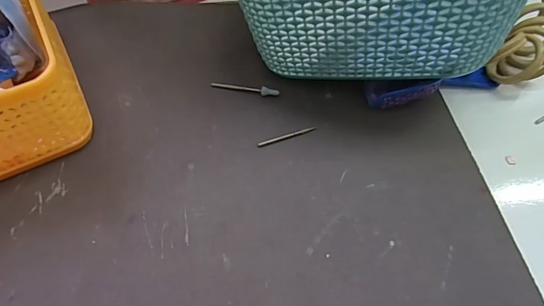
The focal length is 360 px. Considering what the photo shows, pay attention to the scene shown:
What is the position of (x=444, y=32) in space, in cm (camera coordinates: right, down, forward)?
(9.0, -6.4, 19.6)

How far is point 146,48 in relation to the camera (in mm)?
270

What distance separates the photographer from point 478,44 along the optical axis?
20.1 cm

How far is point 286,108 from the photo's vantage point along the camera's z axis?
0.822ft

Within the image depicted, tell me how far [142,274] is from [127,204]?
0.04 meters

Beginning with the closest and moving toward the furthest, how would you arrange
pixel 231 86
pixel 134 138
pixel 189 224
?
1. pixel 189 224
2. pixel 134 138
3. pixel 231 86

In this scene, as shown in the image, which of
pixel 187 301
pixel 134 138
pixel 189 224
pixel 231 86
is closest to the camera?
pixel 187 301

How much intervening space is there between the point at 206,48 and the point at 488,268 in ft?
0.78

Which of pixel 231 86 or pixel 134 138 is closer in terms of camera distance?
pixel 134 138

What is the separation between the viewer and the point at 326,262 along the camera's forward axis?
7.90 inches

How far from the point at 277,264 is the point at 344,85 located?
0.453ft

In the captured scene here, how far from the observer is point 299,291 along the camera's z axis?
0.19 metres

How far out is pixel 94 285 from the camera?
0.18 m

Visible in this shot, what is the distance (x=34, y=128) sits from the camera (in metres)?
0.19

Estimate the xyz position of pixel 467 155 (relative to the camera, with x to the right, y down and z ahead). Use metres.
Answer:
(0.128, 0.002, 0.245)

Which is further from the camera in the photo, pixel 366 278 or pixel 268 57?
pixel 268 57

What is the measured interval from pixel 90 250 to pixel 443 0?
0.22 m

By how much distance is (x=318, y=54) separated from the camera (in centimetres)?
22.4

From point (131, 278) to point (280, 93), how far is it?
15.4cm

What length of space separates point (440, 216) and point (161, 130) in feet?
0.60

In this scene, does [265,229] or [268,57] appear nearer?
[265,229]

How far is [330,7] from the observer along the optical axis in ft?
0.64

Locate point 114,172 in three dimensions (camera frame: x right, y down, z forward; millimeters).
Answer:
(-99, 12, 216)
